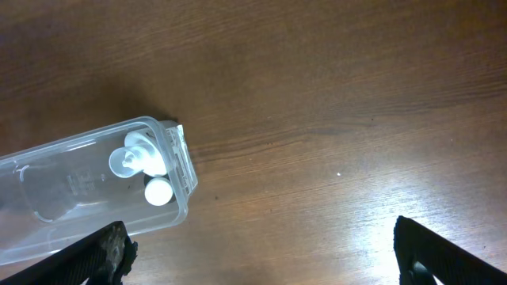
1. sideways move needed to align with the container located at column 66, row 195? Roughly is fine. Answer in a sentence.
The side offset from the fingertips to the container located at column 66, row 195 works out to 306 mm to the left.
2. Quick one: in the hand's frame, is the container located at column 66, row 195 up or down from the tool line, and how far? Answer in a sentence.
In the gripper frame, the vertical correction needed to align with the container located at column 66, row 195 is 183 mm down.
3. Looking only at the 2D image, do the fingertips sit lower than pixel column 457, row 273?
No.
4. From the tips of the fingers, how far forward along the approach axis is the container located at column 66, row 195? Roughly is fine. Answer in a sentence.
The gripper's remaining advance to be level with the container located at column 66, row 195 is 270 mm.
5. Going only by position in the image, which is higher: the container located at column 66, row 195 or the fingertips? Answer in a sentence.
The container located at column 66, row 195 is higher in the image.
